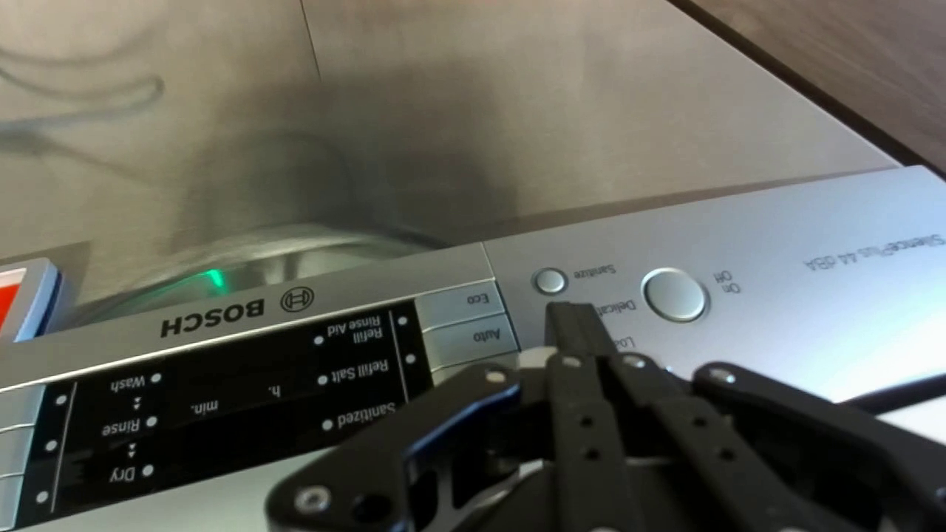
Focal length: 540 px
### If something were placed exactly halfway between the round button at (675, 294) and the dark display, would it appear to the right of the round button at (675, 294)?
No

### Is the claim 'the dark display is not on the right side of the photo' correct?
Yes

### Which way should I slide the crop box to centre the round button at (675, 294), left or right?
Right

### If you pan a magnifier upward starting at the photo's bottom edge, which of the round button at (675, 294) or the dark display does it pass over first?
The dark display

